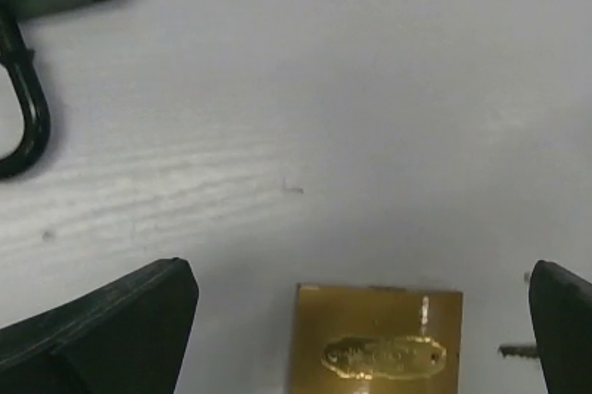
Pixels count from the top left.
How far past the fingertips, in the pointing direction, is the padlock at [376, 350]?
about 13 millimeters
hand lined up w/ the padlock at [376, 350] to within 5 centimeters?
no
